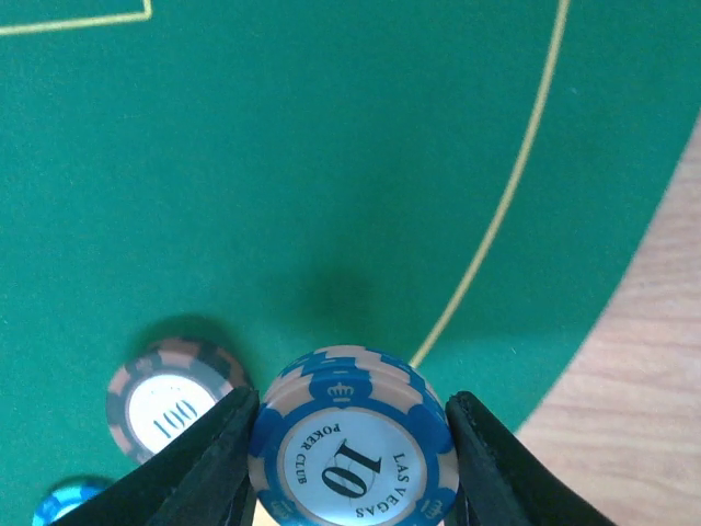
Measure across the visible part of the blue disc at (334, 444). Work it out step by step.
True size ≈ 3.7 cm
Endpoints: (251, 444), (452, 444)
Apparent size = 452 − 251 = 201 px
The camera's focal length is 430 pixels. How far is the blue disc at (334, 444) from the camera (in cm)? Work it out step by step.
Depth = focal length × true size ÷ apparent size = 430 × 3.7 ÷ 201 = 7.9 cm
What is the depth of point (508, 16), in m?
0.097
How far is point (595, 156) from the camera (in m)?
0.103
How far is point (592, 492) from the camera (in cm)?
12.6
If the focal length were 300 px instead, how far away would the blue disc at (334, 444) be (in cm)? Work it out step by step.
Depth = focal length × true size ÷ apparent size = 300 × 3.7 ÷ 201 = 5.5 cm
